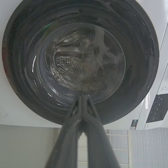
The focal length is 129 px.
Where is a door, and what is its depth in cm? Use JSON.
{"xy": [22, 65], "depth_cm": 42.9}
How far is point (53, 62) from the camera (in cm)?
49.7
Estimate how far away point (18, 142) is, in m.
0.924
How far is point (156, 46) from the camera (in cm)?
37.3
